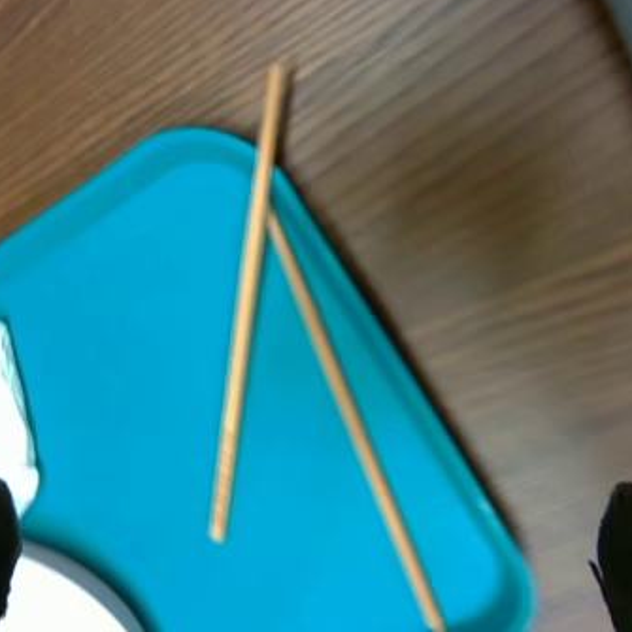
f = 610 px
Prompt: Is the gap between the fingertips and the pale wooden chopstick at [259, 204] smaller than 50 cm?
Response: yes

